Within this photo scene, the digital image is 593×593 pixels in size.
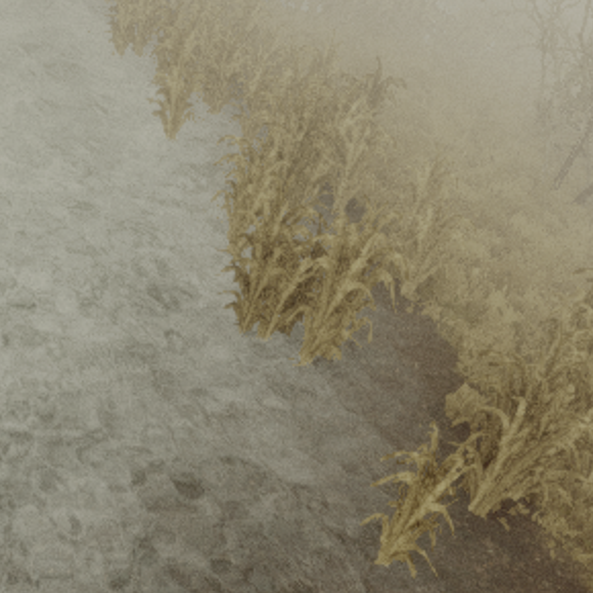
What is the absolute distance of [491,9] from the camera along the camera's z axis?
2581 cm

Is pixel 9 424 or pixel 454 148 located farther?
pixel 454 148

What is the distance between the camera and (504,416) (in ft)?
18.8

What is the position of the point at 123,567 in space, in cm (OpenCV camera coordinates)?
(-124, 188, 480)

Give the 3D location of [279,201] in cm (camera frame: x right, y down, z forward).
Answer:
(-20, -102, 684)

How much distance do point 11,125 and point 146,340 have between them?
16.2ft

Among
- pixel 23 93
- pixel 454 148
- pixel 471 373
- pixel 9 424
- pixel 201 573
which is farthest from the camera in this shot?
pixel 454 148

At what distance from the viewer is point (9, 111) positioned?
31.9 ft

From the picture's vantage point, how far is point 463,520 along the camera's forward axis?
6227mm

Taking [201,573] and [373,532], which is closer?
[201,573]

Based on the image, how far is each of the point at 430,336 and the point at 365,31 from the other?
15433 mm

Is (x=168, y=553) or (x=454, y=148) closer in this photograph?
(x=168, y=553)

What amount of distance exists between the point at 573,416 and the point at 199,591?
3309mm

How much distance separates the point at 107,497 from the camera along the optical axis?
517 cm

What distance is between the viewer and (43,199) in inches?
320

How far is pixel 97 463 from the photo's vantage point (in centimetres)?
538

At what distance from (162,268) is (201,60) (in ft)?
21.9

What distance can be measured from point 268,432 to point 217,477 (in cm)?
76

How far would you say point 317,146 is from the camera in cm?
878

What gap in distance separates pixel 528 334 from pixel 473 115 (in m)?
9.20

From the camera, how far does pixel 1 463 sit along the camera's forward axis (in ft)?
16.7

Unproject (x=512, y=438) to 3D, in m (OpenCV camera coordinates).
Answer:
(1.60, 1.03, 5.35)

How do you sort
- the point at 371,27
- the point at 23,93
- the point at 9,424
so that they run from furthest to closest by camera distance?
1. the point at 371,27
2. the point at 23,93
3. the point at 9,424
